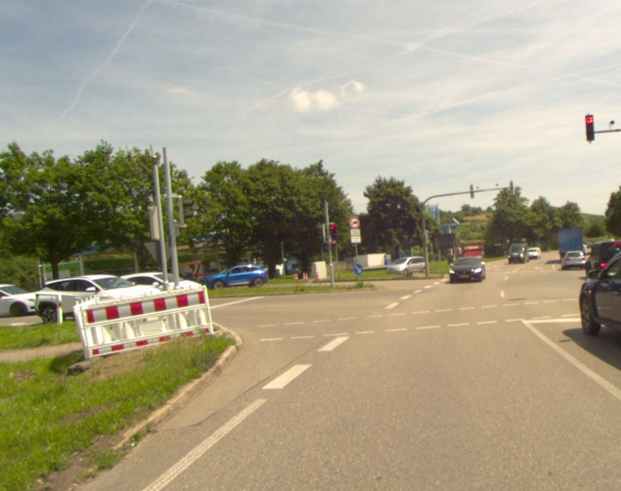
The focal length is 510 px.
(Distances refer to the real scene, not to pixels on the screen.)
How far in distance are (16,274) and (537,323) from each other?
291 ft

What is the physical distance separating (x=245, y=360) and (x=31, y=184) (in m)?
39.6

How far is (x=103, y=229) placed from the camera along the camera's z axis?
43.3 meters

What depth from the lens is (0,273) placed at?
3343 inches

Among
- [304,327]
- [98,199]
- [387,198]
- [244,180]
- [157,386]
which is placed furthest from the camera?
[387,198]

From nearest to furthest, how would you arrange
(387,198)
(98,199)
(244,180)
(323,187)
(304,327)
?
(304,327) < (98,199) < (244,180) < (323,187) < (387,198)

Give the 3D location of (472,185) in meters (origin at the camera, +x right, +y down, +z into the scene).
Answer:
(10.83, -3.98, 32.25)

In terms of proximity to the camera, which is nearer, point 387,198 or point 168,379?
point 168,379

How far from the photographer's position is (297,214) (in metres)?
49.0

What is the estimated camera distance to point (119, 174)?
4632 centimetres

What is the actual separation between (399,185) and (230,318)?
51.0m

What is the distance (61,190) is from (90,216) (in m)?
2.77

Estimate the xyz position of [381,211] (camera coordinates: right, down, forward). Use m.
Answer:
(9.49, -4.31, 64.61)

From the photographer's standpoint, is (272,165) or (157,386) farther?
(272,165)

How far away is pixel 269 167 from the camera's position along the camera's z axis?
50972 millimetres

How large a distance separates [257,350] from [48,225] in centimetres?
3911

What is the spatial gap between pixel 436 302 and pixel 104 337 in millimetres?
10113

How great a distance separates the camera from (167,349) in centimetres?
1030

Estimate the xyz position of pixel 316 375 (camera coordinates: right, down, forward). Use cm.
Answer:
(16, 191, 764)

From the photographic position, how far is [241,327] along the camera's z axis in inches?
588

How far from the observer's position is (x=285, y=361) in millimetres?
8928

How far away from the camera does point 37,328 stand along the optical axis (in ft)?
69.8

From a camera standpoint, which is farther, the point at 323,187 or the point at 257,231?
the point at 323,187
